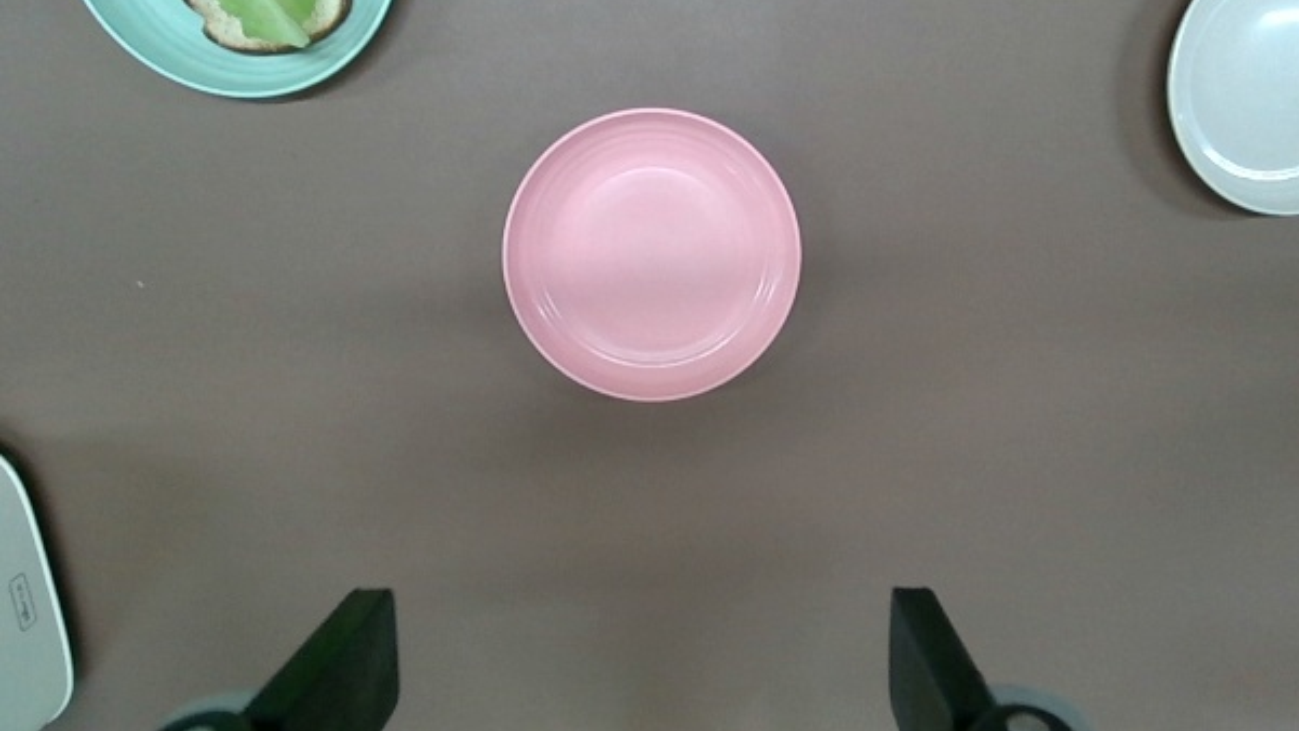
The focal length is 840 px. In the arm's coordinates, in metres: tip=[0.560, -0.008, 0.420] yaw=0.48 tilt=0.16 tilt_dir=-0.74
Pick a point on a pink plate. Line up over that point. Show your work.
Pink plate: at (651, 232)
Where the gripper would land: (647, 234)
Offset right in the picture ~ 0.002 m
Offset up in the picture ~ 0.001 m
Picture right, in the arm's axes = (cos(yaw), sin(yaw)) = (cos(0.48), sin(0.48)) = (0.887, 0.462)
Picture up, in the arm's axes = (-sin(yaw), cos(yaw)) = (-0.462, 0.887)
Move = offset right * picture right + offset up * picture up = 0.002 * (0.887, 0.462) + 0.001 * (-0.462, 0.887) = (0.001, 0.002) m
Target = tip + move = (0.560, -0.008) + (0.001, 0.002) = (0.561, -0.006) m
Length of the move = sqrt(0.001**2 + 0.002**2) = 0.002 m
Already lined up (within 0.02 m)? 0.002 < 0.02, so yes
